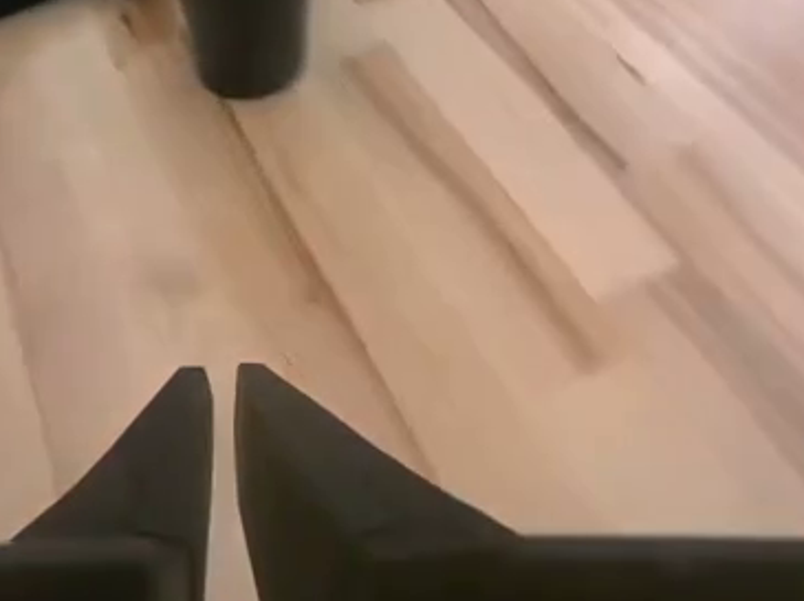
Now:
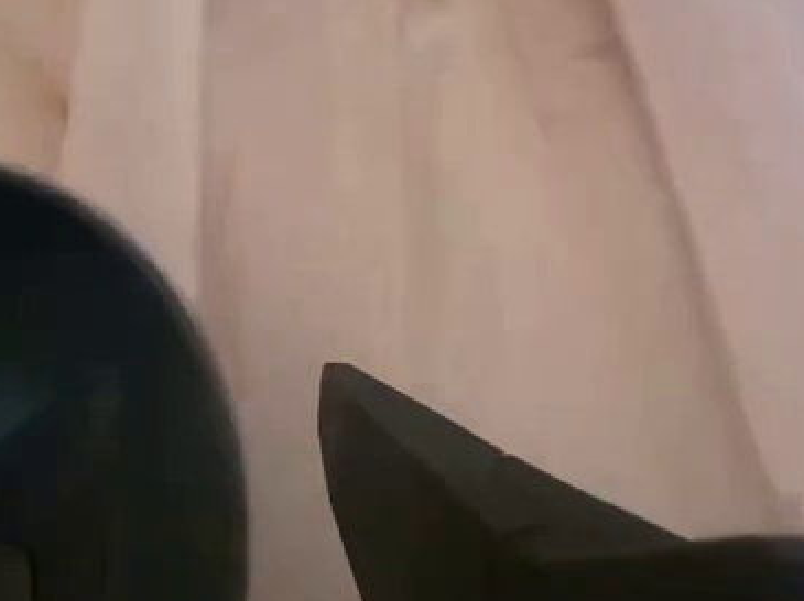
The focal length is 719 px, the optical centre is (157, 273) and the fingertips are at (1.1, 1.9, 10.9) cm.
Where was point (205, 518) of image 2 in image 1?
out of view
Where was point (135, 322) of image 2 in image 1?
out of view
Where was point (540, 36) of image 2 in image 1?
[271, 298]
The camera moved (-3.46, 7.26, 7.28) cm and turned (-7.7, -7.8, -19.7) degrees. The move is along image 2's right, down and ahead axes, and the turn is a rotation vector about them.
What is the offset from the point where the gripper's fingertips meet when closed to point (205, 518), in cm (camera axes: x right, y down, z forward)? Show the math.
In image 1: out of view, so can't triangulate
Depth ≈ 13.5 cm
Right of the camera = (x − centre x) × depth ÷ focal length = (205 − 157) × 13.5 ÷ 719 = 0.9 cm
Down from the camera = (y − centre y) × depth ÷ focal length = (518 − 273) × 13.5 ÷ 719 = 4.6 cm
From the fingertips = (right, down, depth) − fingertips = (0.9, 4.6, 13.5) − (1.1, 1.9, 10.9) = (-0.2, 2.7, 2.6) cm
If I closed now, would that point be between the fingertips? no
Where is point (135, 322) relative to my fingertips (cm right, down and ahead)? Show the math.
In image 1: out of view, so can't triangulate
Depth ≈ 15.1 cm
Right of the camera = (x − centre x) × depth ÷ focal length = (135 − 157) × 15.1 ÷ 719 = -0.5 cm
Down from the camera = (y − centre y) × depth ÷ focal length = (322 − 273) × 15.1 ÷ 719 = 1.0 cm
From the fingertips = (right, down, depth) − fingertips = (-0.5, 1.0, 15.1) − (1.1, 1.9, 10.9) = (-1.6, -0.9, 4.2) cm
If I closed now, would that point be between the fingertips? no
